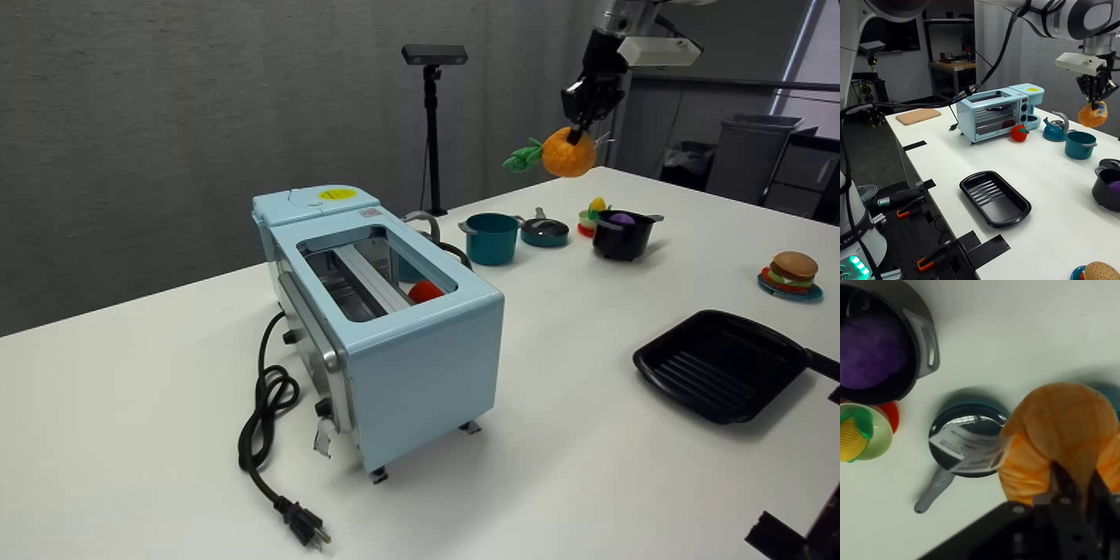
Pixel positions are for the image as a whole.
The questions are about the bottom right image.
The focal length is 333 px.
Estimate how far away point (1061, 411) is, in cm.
17.3
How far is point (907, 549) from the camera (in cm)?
56.4
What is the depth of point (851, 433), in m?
0.364
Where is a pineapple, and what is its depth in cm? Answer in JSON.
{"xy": [1062, 425], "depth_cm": 16.9}
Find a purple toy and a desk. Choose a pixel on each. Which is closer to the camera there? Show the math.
Purple toy: pixel (865, 352), depth ~ 30.9 cm
Desk: pixel (1046, 329), depth ~ 38.1 cm
Compare the depths: 30.9 < 38.1
Closer: purple toy
